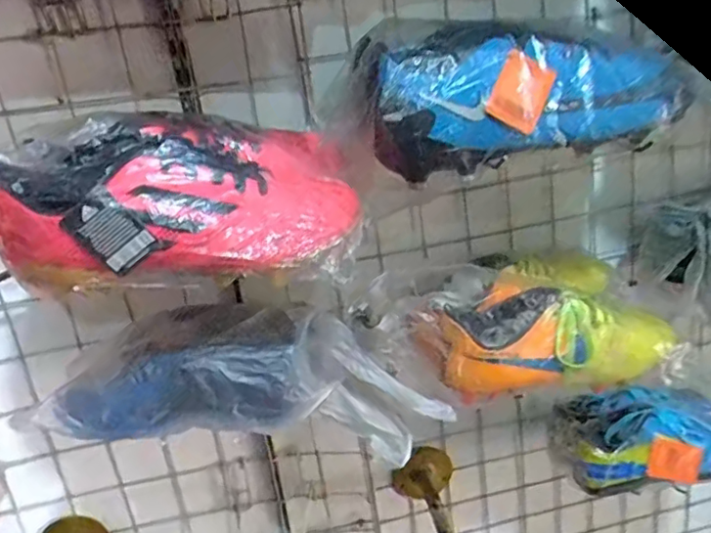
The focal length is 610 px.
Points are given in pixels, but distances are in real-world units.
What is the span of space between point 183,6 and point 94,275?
0.859 feet

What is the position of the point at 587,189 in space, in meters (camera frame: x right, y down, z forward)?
(0.261, -0.087, 0.682)

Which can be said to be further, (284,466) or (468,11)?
(284,466)

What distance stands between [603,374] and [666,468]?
19.0 centimetres

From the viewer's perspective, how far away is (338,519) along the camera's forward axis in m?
0.745

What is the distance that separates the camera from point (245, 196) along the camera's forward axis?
422mm

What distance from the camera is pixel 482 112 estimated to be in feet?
1.450

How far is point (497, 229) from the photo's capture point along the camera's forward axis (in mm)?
671

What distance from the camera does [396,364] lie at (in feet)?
1.752

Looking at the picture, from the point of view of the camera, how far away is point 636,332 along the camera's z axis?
0.530 meters

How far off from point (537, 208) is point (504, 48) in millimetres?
260

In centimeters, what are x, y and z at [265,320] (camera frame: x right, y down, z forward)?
(-7.5, 4.5, 51.0)

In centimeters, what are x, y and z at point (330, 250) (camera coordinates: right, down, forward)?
(-1.8, -1.1, 43.0)

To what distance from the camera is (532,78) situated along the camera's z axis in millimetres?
448

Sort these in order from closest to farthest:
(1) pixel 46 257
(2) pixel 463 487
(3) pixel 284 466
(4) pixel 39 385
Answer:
(1) pixel 46 257, (4) pixel 39 385, (3) pixel 284 466, (2) pixel 463 487

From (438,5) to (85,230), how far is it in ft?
1.283

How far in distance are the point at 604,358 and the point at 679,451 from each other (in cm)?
19.8

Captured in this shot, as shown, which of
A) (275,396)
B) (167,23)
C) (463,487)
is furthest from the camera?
(463,487)

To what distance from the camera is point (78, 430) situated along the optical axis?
0.479m

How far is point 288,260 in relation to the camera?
0.422 m

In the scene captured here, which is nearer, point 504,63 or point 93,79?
point 504,63

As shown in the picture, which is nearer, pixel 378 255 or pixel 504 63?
pixel 504 63

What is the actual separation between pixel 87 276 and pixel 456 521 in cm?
58.9
